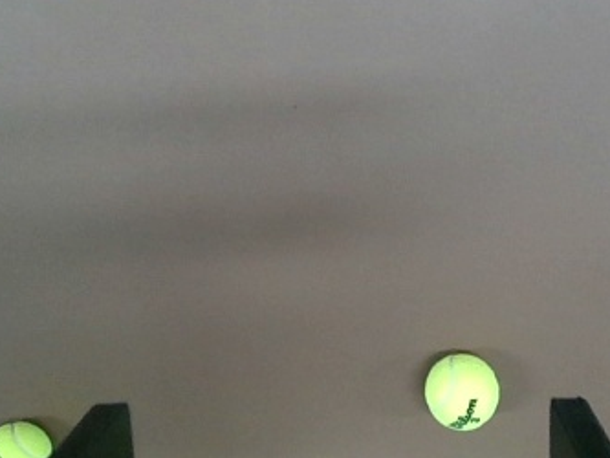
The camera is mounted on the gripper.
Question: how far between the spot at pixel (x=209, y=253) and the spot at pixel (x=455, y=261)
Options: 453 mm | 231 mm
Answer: 231 mm

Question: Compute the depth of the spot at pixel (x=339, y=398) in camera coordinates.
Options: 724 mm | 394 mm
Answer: 724 mm

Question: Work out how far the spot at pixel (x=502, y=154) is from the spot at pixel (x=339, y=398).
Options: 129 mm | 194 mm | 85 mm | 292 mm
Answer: 292 mm

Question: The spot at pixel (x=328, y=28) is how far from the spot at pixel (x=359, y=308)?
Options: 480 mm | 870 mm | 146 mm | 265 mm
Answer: 265 mm

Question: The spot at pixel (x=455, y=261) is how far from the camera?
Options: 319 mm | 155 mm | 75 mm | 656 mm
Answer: 656 mm

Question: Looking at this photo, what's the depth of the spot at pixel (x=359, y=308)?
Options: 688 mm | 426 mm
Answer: 688 mm

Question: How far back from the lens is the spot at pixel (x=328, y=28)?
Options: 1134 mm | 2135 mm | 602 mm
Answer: 602 mm

